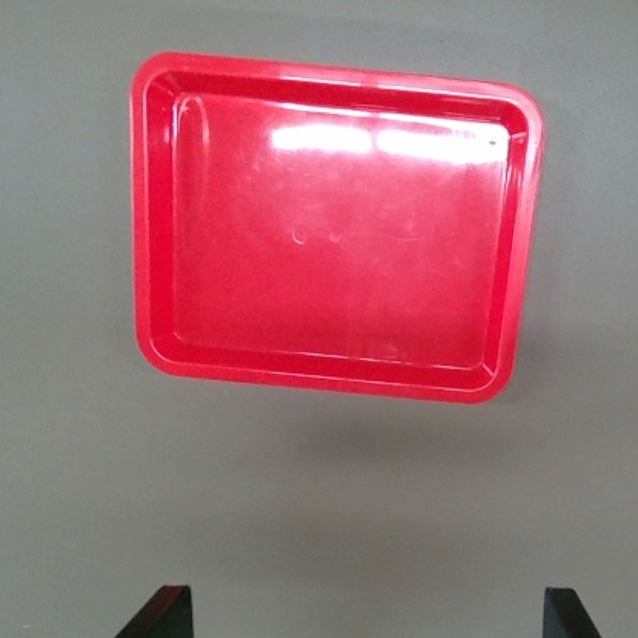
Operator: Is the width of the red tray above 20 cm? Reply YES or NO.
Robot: YES
